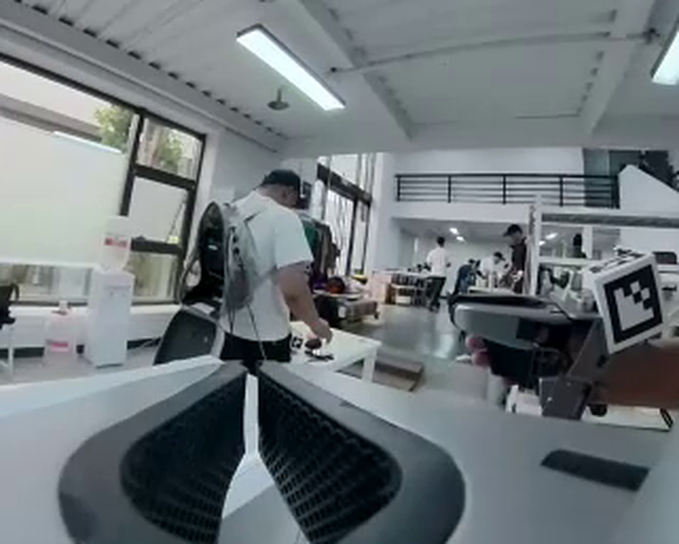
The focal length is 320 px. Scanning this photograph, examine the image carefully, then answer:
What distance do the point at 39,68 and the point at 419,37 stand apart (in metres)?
3.305

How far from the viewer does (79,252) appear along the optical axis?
8.228ft

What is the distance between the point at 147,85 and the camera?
2378 mm

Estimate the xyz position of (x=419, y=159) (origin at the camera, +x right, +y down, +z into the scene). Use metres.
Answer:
(1.296, -1.682, 4.848)

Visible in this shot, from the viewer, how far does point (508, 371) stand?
32.6 centimetres

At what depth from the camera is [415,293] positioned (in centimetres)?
520.5

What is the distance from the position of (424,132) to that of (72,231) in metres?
4.017

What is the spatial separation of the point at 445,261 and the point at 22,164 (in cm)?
537.6

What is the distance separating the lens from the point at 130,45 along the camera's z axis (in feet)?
6.426

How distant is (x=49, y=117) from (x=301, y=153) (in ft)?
10.588

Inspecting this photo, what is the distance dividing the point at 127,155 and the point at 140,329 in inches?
75.48

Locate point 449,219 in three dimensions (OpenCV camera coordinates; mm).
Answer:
(1639, -736, 4774)

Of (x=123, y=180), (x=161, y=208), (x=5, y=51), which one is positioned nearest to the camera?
(x=5, y=51)

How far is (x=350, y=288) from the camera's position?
201.83 inches

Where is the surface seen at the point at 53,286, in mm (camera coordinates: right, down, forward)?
(-2723, 280, 2372)

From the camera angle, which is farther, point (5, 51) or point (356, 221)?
point (356, 221)

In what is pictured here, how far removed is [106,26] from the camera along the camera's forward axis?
163.9 centimetres

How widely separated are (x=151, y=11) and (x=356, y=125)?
2.773 m

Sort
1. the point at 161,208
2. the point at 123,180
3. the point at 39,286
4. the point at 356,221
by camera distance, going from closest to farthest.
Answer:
the point at 39,286 < the point at 123,180 < the point at 161,208 < the point at 356,221

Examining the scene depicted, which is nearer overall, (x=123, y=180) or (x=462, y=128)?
(x=123, y=180)

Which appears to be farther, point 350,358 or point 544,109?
point 544,109

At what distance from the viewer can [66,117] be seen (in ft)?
6.684

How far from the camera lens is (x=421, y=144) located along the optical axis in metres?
3.654
